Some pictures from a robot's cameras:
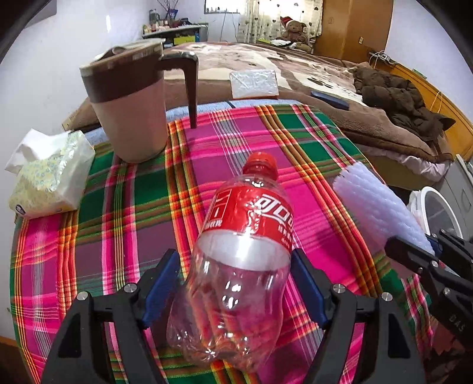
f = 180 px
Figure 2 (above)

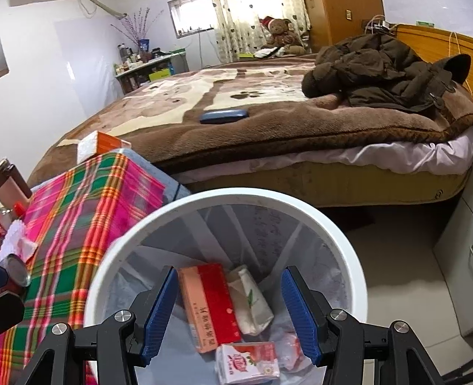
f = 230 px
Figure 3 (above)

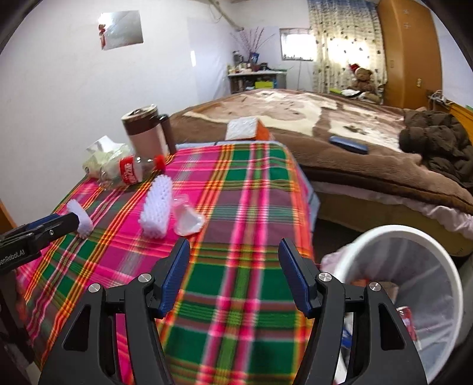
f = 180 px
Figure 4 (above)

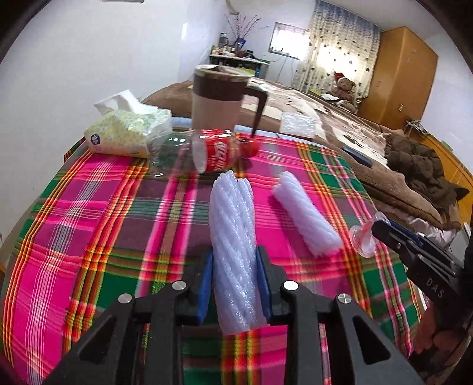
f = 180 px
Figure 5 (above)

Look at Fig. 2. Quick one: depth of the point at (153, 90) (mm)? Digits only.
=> 132
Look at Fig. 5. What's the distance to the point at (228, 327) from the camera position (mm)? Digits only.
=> 83
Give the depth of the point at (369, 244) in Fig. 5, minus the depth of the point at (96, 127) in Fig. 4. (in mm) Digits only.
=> -815
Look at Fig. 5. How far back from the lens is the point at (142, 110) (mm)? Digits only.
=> 241
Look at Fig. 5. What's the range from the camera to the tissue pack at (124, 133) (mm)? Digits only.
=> 213
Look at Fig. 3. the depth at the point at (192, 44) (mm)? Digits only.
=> 2183
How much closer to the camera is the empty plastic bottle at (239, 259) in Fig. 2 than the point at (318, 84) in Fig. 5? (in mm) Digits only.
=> 1802
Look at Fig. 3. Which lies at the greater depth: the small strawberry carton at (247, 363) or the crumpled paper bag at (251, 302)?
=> crumpled paper bag
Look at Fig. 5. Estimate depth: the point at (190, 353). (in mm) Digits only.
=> 102
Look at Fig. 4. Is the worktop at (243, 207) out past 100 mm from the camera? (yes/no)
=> yes
